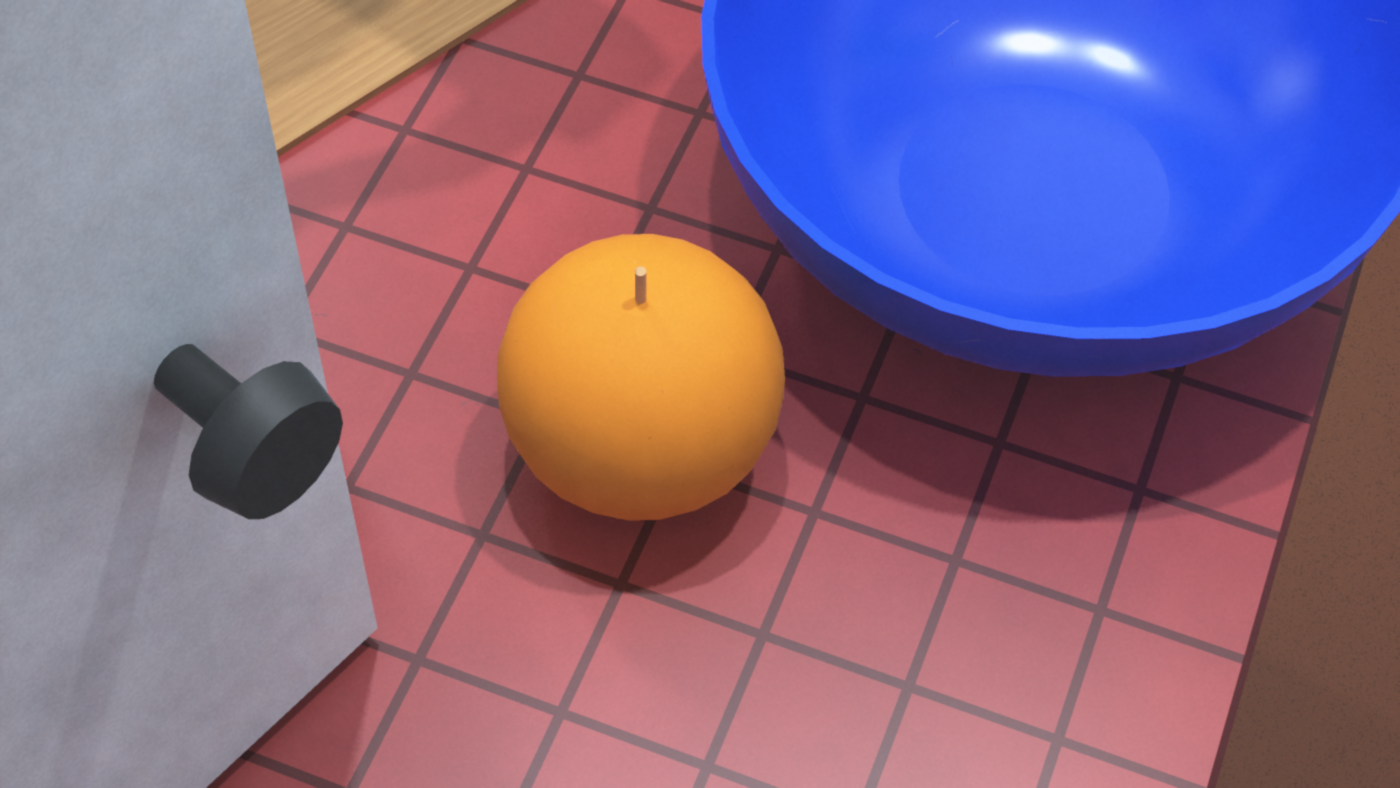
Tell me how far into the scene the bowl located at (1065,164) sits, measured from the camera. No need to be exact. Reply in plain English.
Close to 23 inches.
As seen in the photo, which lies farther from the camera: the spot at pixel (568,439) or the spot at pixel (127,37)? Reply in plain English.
The spot at pixel (568,439), it's more distant.
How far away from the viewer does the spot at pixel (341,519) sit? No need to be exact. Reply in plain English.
It's 18 inches away.
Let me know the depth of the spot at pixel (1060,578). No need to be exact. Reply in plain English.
21 inches from the camera.
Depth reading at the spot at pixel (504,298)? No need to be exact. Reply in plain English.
About 22 inches.
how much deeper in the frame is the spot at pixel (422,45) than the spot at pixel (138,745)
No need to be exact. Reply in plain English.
That's about 6 inches.
